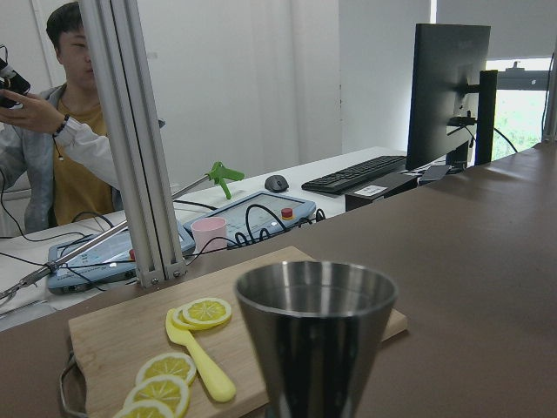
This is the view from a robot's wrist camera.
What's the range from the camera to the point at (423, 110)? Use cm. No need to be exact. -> 92 cm
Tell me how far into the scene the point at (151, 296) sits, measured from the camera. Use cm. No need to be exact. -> 53 cm
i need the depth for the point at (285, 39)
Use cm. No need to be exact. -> 253 cm
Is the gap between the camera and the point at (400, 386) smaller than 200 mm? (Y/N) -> N
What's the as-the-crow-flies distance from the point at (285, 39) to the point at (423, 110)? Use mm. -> 1832 mm
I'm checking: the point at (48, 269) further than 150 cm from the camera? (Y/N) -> N
